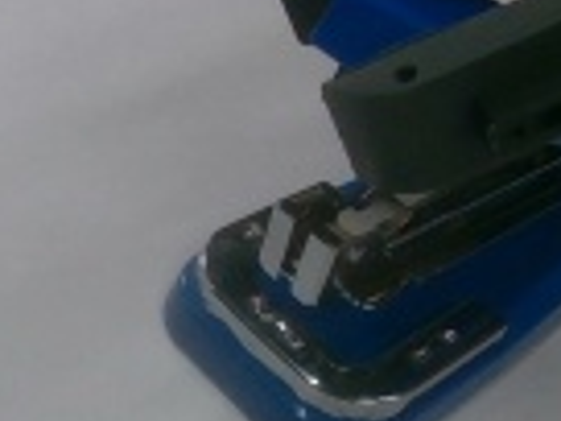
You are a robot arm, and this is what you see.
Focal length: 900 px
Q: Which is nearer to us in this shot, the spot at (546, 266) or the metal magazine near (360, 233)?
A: metal magazine near (360, 233)
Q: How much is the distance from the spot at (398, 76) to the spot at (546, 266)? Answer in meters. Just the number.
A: 0.097
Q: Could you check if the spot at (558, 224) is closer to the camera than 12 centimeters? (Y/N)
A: N
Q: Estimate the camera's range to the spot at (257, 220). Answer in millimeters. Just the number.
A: 189
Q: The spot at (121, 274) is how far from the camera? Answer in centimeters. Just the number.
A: 19.7
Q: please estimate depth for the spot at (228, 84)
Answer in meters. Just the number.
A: 0.264
